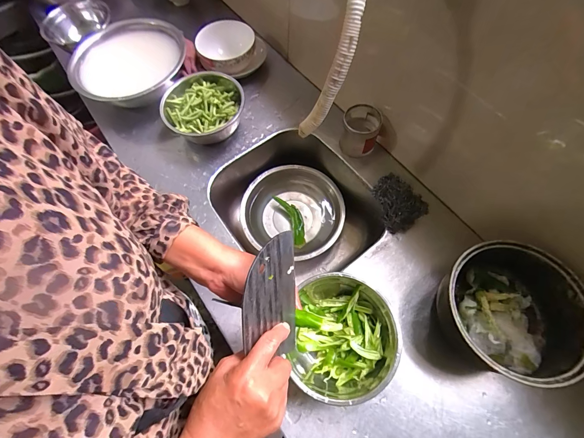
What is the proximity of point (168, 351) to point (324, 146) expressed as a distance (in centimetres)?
58.8

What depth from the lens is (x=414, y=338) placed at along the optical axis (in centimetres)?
53.3

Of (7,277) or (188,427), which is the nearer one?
(7,277)

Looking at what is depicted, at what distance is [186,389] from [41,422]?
127 millimetres

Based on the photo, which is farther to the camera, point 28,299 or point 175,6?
point 175,6

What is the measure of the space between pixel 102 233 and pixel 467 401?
1.950ft

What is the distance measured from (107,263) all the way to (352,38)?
0.37m

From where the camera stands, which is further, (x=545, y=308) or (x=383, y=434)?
(x=545, y=308)

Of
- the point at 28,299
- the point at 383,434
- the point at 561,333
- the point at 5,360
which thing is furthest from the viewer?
the point at 561,333

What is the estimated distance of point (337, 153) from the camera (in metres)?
0.71

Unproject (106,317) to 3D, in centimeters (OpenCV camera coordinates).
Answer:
(-12.7, 6.8, 19.9)

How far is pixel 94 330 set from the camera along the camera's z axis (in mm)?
185

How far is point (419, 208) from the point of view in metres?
0.58

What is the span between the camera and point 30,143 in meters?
0.21

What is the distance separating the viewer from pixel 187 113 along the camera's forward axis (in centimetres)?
67.1

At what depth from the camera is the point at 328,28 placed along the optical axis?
2.846 ft

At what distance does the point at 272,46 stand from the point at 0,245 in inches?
34.78

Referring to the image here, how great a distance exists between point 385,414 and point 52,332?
50.3 cm

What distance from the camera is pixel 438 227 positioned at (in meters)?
0.62

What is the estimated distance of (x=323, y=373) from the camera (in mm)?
497

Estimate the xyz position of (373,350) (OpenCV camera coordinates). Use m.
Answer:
(0.136, 0.218, 0.483)

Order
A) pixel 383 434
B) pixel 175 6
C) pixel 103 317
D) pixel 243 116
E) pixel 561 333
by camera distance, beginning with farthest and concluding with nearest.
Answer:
pixel 175 6, pixel 243 116, pixel 561 333, pixel 383 434, pixel 103 317

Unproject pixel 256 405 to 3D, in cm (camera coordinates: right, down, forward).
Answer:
(-3.4, 17.9, 28.0)
